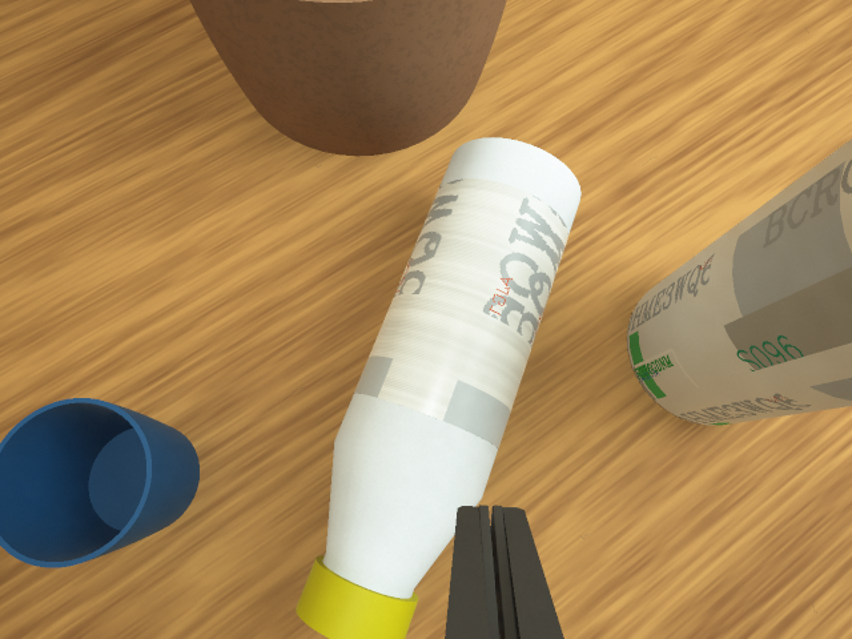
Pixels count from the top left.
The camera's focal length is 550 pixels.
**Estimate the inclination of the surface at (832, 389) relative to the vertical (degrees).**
0

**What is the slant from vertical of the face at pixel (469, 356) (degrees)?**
77

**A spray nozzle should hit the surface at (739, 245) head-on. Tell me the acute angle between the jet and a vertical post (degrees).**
90

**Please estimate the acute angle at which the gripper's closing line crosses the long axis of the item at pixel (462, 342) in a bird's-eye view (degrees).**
71

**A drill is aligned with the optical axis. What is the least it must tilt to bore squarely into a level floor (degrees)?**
16

